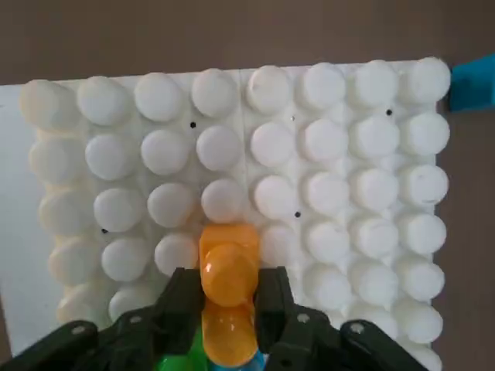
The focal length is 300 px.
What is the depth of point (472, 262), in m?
0.235
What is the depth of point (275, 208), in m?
0.181
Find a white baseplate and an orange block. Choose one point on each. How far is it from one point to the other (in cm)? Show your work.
White baseplate: at (352, 201), depth ≈ 19.0 cm
Orange block: at (229, 297), depth ≈ 12.6 cm
Offset across the image ≈ 8.3 cm
Depth offset = 19.0 - 12.6 = 6.4 cm
Total distance = √(offset across the image² + depth offset²) = √(8.3² + 6.4²) = 10.5 cm
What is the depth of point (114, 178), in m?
0.173
